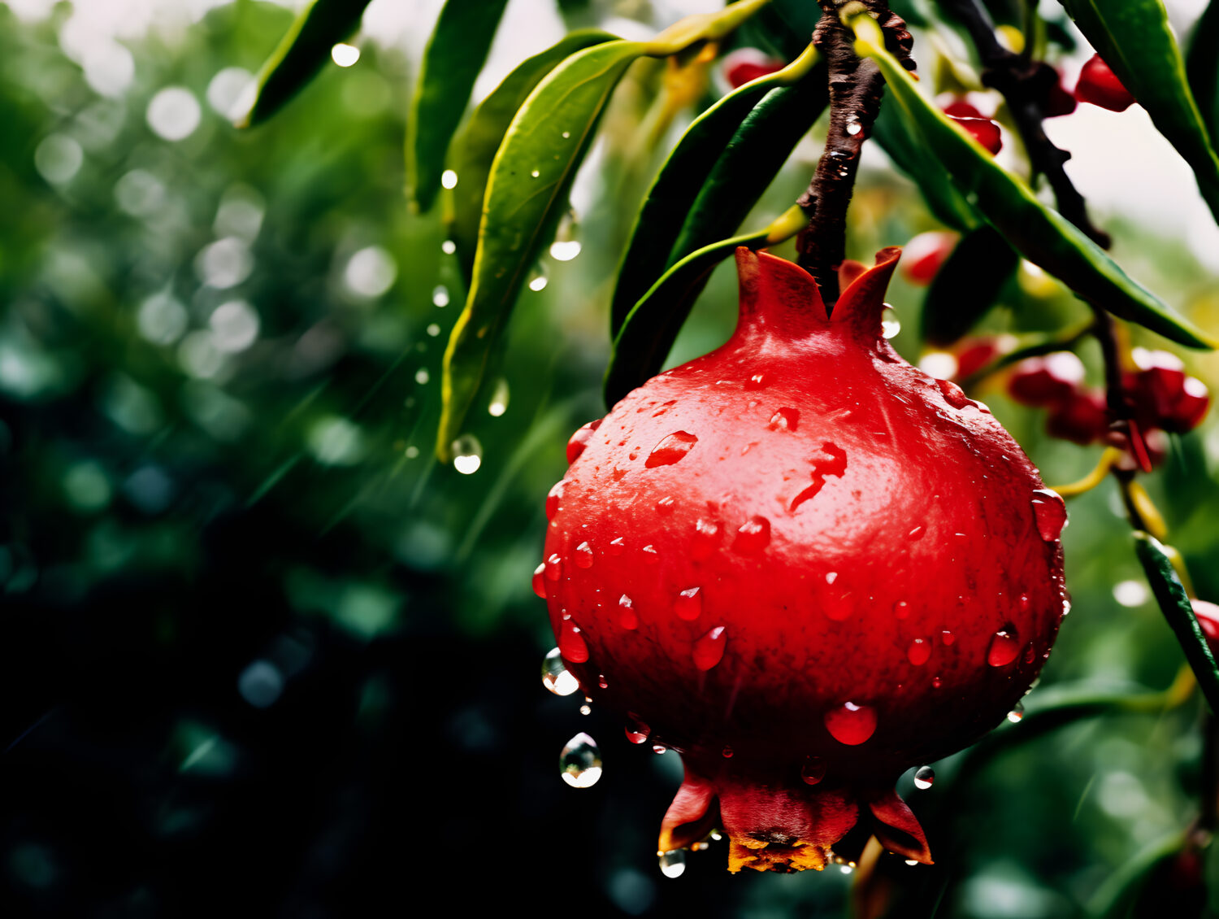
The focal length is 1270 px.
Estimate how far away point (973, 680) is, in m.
0.199
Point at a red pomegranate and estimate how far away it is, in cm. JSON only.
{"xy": [800, 572], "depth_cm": 19.2}
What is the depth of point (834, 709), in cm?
19.6
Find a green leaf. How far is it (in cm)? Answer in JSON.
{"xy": [524, 209], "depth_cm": 23.5}
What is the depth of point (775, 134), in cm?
22.8
